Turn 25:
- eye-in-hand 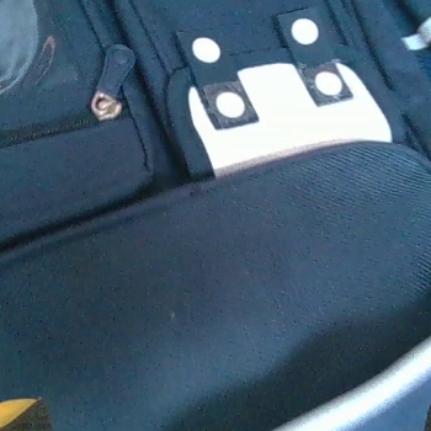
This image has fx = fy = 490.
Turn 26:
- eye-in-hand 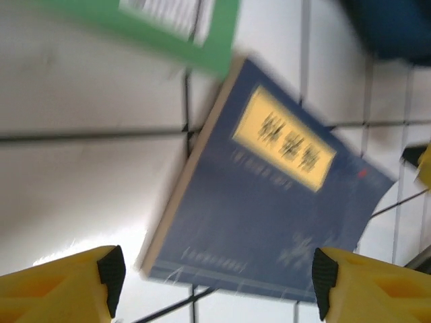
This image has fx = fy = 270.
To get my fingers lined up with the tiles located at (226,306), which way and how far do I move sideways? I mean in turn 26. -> Right 0.6 centimetres
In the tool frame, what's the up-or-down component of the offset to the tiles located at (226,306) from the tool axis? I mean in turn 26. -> Down 9.2 centimetres
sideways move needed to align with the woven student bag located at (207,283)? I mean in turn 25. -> Left 1.0 centimetres
